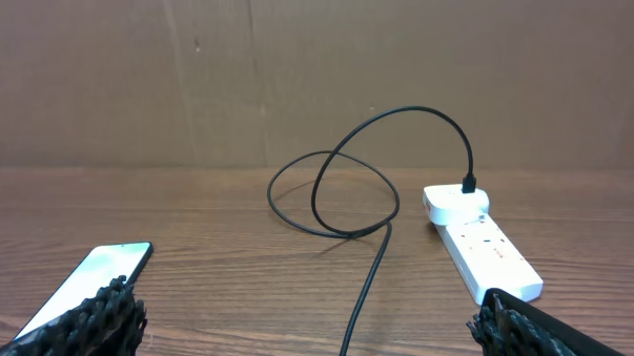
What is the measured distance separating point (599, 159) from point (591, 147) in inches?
1.09

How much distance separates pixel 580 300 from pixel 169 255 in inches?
17.44

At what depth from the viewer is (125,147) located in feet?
2.227

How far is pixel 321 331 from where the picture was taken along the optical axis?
0.305 m

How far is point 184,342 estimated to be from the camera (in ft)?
0.985

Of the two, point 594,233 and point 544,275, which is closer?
point 544,275

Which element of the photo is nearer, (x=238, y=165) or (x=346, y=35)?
(x=346, y=35)

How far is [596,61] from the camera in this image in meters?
0.511

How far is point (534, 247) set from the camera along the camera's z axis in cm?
39.7

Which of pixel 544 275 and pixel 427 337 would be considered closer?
pixel 427 337

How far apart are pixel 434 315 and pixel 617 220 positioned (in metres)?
0.315

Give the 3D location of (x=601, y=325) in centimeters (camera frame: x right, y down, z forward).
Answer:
(25.0, 12.9, 29.7)

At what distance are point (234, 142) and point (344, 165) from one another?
0.687 feet

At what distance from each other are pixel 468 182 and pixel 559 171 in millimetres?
294

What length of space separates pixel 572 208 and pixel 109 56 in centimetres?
78.0

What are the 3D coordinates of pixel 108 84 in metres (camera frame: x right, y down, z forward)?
(-0.386, -0.174, 0.627)

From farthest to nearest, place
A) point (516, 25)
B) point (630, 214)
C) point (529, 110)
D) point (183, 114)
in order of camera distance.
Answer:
point (183, 114) → point (529, 110) → point (516, 25) → point (630, 214)

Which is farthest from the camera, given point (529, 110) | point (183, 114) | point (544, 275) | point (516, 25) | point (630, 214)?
point (183, 114)

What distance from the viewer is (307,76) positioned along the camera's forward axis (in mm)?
574

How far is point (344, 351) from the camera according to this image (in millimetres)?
273

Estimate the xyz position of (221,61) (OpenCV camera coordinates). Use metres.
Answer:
(-0.164, -0.199, 0.582)

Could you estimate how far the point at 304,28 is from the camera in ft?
1.783

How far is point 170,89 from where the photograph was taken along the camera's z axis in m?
0.615
